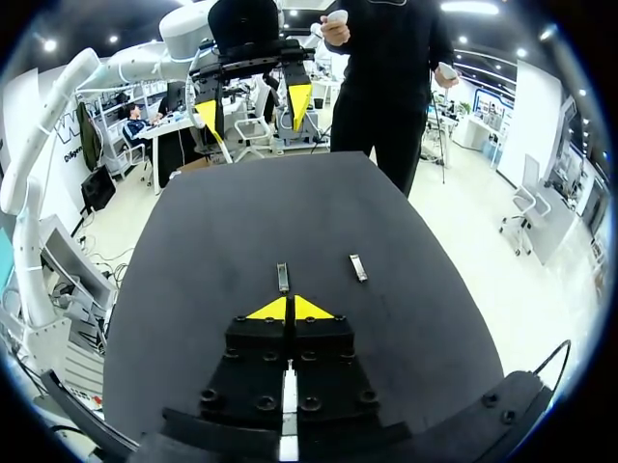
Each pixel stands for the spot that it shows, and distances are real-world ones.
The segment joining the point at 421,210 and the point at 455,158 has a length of 202 centimeters.
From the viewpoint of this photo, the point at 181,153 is 187 centimeters away.
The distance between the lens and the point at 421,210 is 161 centimeters.
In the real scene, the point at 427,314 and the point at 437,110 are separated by 292 centimeters, point to point.
